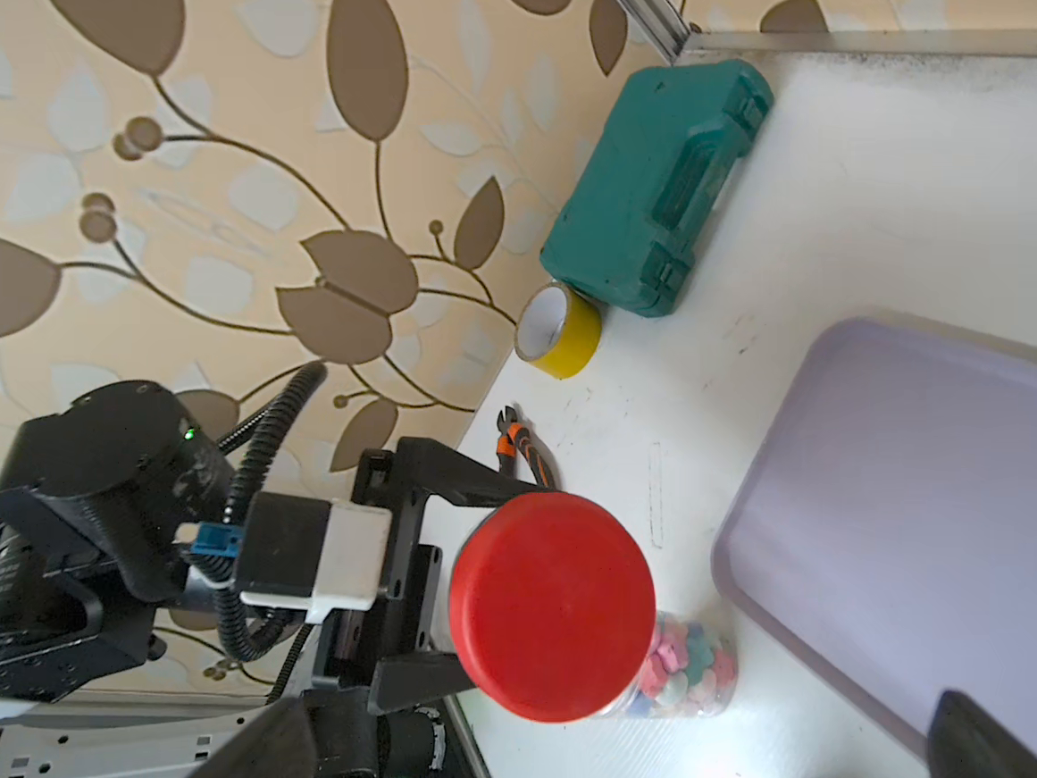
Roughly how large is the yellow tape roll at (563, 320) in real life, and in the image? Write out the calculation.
True size: about 8.3 cm
Edge pixels: (538, 367), (579, 294)
Size in pixels = sqrt((579 - 538)^2 + (367 - 294)^2) = 84 px
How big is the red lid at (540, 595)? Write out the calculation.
True size: about 7.0 cm
Edge pixels: (476, 531), (629, 684)
Size in pixels = sqrt((629 - 476)^2 + (684 - 531)^2) = 216 px
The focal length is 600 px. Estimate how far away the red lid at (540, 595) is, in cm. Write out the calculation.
Depth = focal length * true size / size in pixels = 600 * 7.0 / 216 = 19.4 cm
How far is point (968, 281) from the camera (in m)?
0.407
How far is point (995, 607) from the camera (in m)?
0.336
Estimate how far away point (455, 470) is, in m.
0.290
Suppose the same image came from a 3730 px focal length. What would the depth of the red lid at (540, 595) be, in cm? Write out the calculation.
Depth = focal length * true size / size in pixels = 3730 * 7.0 / 216 = 120.9 cm
